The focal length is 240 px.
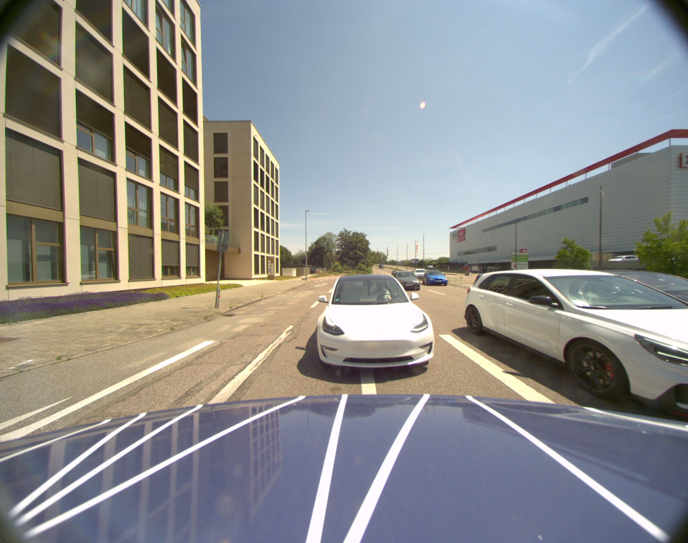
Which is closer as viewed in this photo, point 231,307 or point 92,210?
point 231,307

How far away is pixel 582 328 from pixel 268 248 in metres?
43.2

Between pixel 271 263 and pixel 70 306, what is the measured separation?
26.8 meters

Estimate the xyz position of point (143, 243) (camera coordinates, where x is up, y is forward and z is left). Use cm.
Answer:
(212, 1662, 1387)

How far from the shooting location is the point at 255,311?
11.0m

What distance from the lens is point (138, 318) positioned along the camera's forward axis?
9.15m

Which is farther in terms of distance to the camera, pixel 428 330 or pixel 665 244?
pixel 665 244

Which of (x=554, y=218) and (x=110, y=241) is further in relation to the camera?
(x=554, y=218)

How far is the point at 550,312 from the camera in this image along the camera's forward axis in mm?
3436

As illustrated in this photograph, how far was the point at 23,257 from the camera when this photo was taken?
1078 centimetres

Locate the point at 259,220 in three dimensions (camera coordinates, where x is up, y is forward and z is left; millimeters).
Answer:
(8418, 37921, 13388)

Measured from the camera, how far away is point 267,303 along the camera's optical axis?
13.6 metres

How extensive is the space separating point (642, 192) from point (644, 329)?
280ft

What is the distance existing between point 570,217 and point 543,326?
98.1 m

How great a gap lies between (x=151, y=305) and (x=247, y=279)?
78.6 ft

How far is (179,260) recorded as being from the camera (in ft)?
65.6

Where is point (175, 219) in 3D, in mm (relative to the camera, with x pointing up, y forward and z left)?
(4476, 19953, 13990)

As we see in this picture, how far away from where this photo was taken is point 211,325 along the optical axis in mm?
8345

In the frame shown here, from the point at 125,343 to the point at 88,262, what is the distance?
11.6 m

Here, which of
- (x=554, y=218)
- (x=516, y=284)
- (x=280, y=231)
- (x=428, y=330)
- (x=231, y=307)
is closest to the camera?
(x=428, y=330)

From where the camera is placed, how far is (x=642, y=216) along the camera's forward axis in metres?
55.2

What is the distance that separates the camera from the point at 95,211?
44.2 ft

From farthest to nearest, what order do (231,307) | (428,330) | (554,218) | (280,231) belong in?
(554,218) → (280,231) → (231,307) → (428,330)
